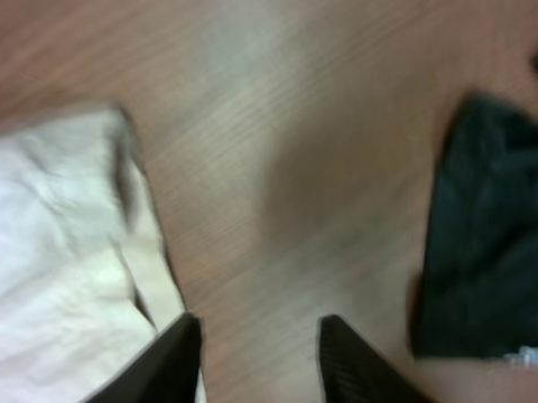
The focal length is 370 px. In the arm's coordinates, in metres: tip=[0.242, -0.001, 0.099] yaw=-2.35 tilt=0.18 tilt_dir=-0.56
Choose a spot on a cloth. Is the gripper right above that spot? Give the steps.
Cloth: pixel (42, 297)
Spot straight below the gripper: (268, 211)
Gap right in the image ≈ -0.141 m
Gap up in the image ≈ -0.059 m
Image right, in the arm's axes = (cos(yaw), sin(yaw)) = (cos(-2.35), sin(-2.35)) = (-0.703, -0.711)
Image up, in the arm's axes = (-sin(yaw), cos(yaw)) = (0.711, -0.703)
Move = gap right × image right + gap up × image up = -0.141 × (-0.703, -0.711) + (-0.059) × (0.711, -0.703) = (0.057, 0.142) m
Goal = tip + move = (0.242, -0.001) + (0.057, 0.142) = (0.299, 0.141) m
Length of the move = √(0.057² + 0.142²) = 0.153 m
Lined up (within 0.02 m)? 0.153 ≥ 0.02, so no
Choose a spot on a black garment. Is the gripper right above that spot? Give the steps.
Black garment: pixel (522, 279)
Spot straight below the gripper: (268, 211)
Gap right in the image ≈ 0.138 m
Gap up in the image ≈ -0.033 m
Image right, in the arm's axes = (cos(yaw), sin(yaw)) = (cos(-2.35), sin(-2.35)) = (-0.703, -0.711)
Image up, in the arm's axes = (-sin(yaw), cos(yaw)) = (0.711, -0.703)
Move = gap right × image right + gap up × image up = 0.138 × (-0.703, -0.711) + (-0.033) × (0.711, -0.703) = (-0.120, -0.075) m
Goal = tip + move = (0.242, -0.001) + (-0.120, -0.075) = (0.122, -0.076) m
Length of the move = √((-0.120)² + (-0.075)²) = 0.142 m
Lined up (within 0.02 m)? 0.142 ≥ 0.02, so no
